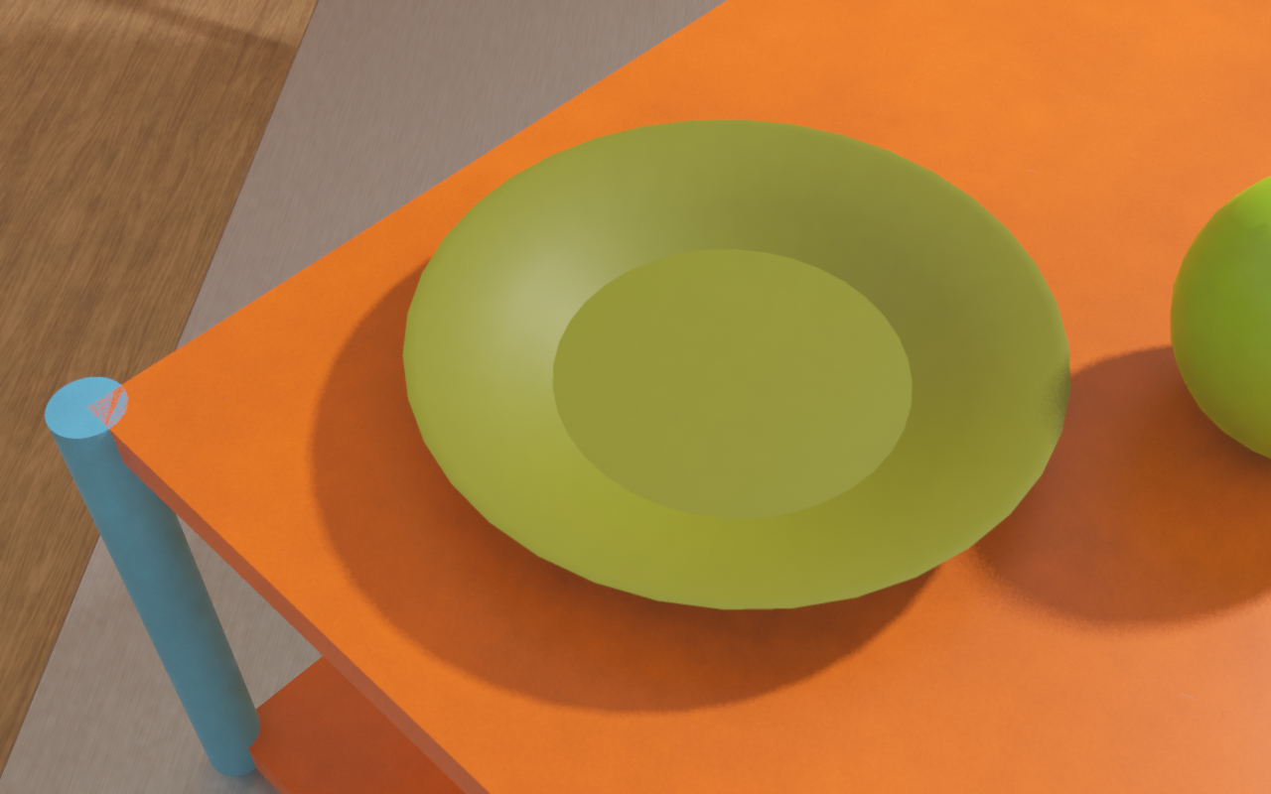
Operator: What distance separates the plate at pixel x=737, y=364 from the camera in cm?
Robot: 36.4 cm
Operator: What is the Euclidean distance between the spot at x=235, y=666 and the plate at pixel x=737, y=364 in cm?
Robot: 19.9 cm
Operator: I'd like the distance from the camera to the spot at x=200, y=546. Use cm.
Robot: 55.1 cm
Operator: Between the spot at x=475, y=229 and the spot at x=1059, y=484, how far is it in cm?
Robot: 15.6 cm
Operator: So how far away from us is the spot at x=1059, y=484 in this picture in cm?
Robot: 34.4 cm
